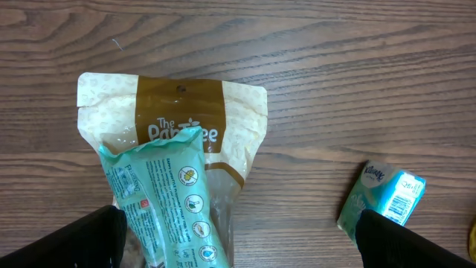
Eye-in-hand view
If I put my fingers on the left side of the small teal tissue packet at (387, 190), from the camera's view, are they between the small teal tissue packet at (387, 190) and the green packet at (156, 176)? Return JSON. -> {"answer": "yes"}
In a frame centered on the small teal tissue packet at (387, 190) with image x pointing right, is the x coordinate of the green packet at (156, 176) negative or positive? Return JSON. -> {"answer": "negative"}
